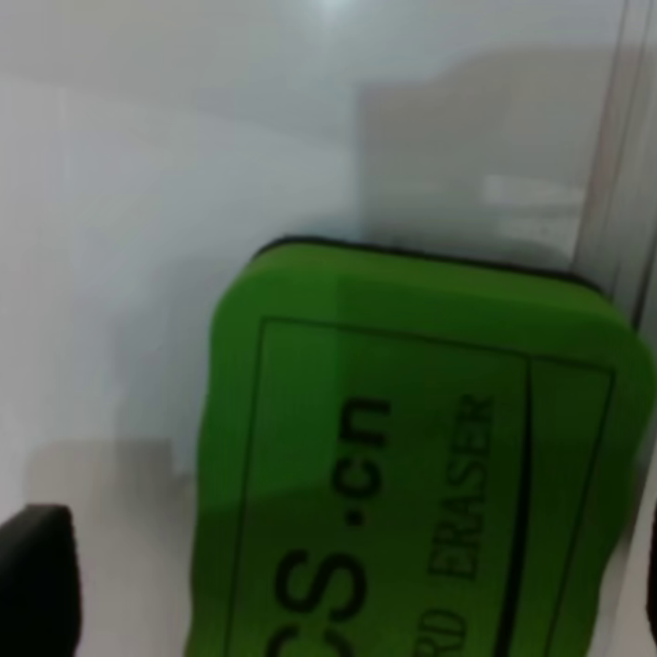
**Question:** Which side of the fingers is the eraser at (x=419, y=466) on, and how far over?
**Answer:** Around 0.009 m to the right.

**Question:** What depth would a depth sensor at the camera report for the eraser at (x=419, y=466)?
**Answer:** It's 0.118 m away.

